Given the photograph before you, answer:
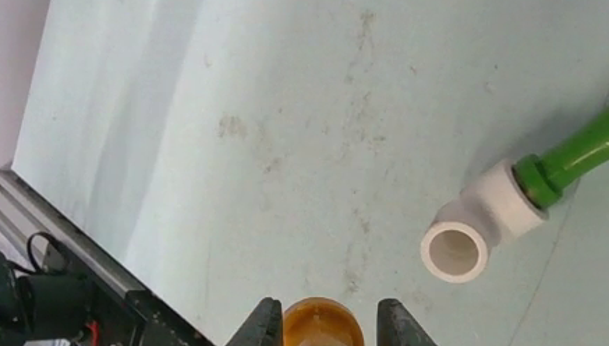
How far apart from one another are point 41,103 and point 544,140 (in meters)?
0.617

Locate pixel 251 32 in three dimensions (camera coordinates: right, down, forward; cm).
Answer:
(-4.1, -10.9, 48.9)

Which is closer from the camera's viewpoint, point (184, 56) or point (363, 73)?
point (363, 73)

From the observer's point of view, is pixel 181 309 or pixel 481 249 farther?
pixel 181 309

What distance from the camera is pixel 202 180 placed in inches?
19.96

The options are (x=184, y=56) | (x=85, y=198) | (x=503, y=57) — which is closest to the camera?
(x=503, y=57)

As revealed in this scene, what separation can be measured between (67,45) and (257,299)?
0.426m

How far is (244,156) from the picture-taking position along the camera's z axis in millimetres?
475

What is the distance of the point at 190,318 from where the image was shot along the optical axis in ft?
1.626

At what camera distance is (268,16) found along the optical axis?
0.478 metres

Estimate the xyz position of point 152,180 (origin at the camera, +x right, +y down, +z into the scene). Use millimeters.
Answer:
(-138, 8, 560)

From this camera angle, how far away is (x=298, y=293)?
0.416m

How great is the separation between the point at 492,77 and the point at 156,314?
35.0 cm

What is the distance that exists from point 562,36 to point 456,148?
3.16 inches

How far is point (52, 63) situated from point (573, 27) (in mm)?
607

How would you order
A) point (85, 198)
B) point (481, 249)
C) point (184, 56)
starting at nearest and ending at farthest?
point (481, 249)
point (184, 56)
point (85, 198)

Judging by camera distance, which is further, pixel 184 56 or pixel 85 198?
pixel 85 198

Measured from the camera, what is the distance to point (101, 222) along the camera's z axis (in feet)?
2.016

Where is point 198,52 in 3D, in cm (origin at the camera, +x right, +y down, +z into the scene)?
(-9.0, -10.2, 53.4)

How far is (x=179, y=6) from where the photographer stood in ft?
1.854

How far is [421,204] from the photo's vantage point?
358 mm

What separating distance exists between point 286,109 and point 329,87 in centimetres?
4.2

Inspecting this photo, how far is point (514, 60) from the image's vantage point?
33.1cm
